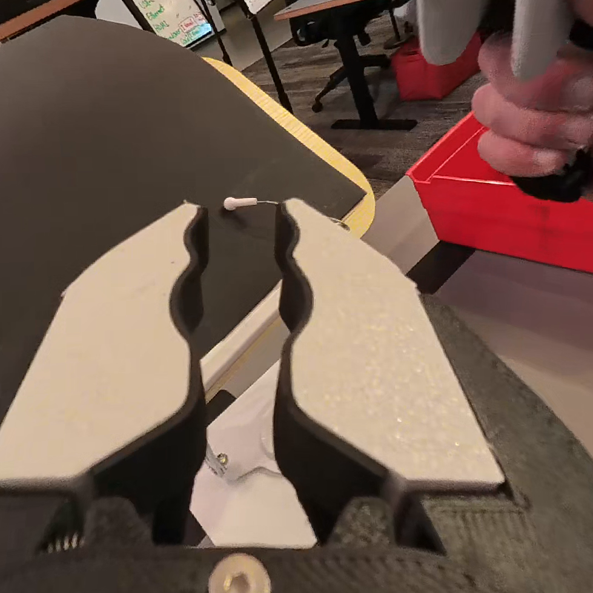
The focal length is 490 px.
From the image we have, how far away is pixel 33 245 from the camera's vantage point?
1.065ft

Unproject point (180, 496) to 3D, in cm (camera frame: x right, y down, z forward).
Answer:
(-11.0, 17.8, 45.2)

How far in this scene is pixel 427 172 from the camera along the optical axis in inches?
22.98

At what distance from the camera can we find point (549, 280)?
0.513 meters

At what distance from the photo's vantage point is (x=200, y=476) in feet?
1.549

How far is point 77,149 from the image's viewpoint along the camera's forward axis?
0.371 metres

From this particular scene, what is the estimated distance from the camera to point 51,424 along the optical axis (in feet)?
0.222

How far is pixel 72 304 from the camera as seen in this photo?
8.7 cm

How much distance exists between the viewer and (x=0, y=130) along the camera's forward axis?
375mm

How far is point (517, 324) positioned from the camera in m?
0.487
